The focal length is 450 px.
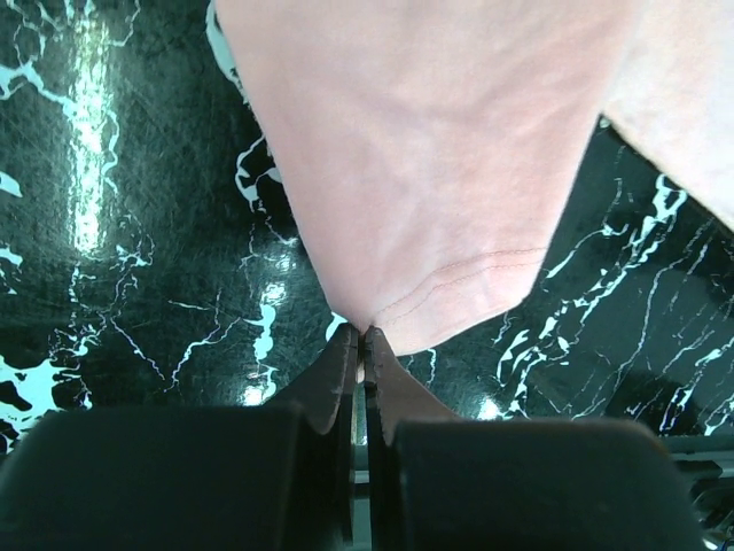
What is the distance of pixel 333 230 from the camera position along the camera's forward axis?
0.174 metres

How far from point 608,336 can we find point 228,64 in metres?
0.254

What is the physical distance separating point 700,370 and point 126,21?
0.393m

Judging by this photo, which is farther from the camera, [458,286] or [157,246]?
[458,286]

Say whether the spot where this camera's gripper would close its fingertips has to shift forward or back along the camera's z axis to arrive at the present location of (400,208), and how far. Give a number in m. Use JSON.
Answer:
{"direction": "forward", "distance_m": 0.028}

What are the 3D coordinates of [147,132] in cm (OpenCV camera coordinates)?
(-7.5, -5.0, 15.0)

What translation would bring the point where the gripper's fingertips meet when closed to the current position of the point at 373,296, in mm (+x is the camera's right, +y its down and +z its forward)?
(4, -12, 33)

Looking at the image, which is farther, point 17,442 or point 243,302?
point 243,302

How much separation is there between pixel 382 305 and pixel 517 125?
0.089 meters

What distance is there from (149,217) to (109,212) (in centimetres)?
1.3

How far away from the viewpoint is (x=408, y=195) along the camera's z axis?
6.94 inches

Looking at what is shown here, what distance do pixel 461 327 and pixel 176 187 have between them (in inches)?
5.32

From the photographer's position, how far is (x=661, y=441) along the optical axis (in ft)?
0.108

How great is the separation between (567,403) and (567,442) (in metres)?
0.291

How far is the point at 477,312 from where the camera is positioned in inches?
8.15

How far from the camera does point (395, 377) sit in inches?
3.84

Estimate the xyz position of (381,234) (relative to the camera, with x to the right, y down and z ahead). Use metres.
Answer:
(0.005, -0.018, 0.178)

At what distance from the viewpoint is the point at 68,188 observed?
151 mm

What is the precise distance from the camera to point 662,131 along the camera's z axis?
0.693 ft

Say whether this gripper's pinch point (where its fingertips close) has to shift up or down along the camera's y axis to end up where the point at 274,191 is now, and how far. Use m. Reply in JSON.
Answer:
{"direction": "up", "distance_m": 0.053}

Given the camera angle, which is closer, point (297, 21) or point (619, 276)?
point (297, 21)

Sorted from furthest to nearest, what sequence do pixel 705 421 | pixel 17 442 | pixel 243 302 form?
pixel 705 421
pixel 243 302
pixel 17 442

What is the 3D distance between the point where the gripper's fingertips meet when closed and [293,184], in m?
0.065

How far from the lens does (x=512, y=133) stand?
0.175 m

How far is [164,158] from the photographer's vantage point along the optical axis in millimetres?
156

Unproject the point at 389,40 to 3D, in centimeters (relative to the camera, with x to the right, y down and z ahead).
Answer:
(0.7, -8.2, 15.3)

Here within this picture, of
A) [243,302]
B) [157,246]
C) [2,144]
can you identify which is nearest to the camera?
[2,144]
